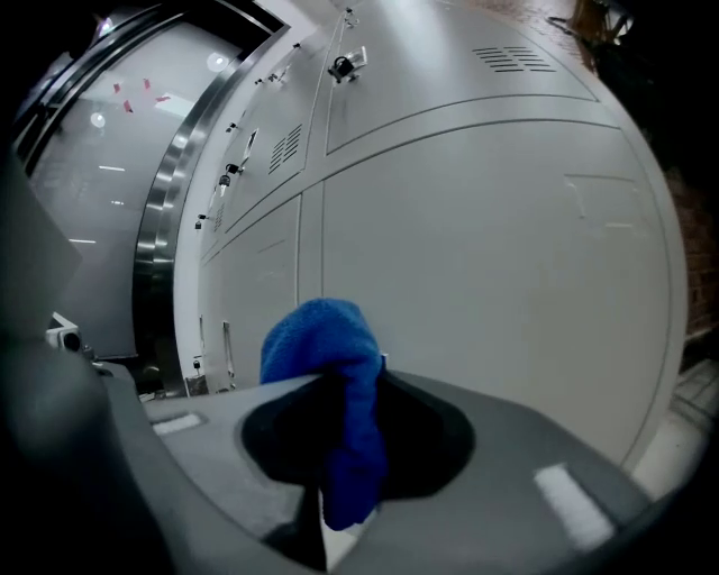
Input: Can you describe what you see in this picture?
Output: My gripper is holding a blue cloth in front of a row of pale grey metal cabinets with vent slots, beside a shiny metal-framed panel on the left.
Input: What is the range offset of the spot at [393, 244] behind the door at [493, 270] (mm)? A rough figure will do. Use a full sentence.
Output: From the camera, the spot at [393, 244] is more distant than the door at [493, 270] by 30 mm.
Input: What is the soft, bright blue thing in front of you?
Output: A blue cloth
Input: camera to the cloth at [361, 410] distance pls
Measure in mm. A rough figure will do. Use a full sentence.
Output: The cloth at [361, 410] sits 89 mm from the camera.
Input: distance camera the spot at [309, 311]
Measure in mm. A rough figure will do. Use a full sentence.
Output: Seen from the camera, the spot at [309, 311] lies at a depth of 93 mm.
Input: Measure the straight-line distance from the cloth at [361, 410] to the door at [493, 270]. Measure in mm. A rough figure will do. Use a full sentence.
Output: Measured point to point, the cloth at [361, 410] and the door at [493, 270] are 110 mm apart.
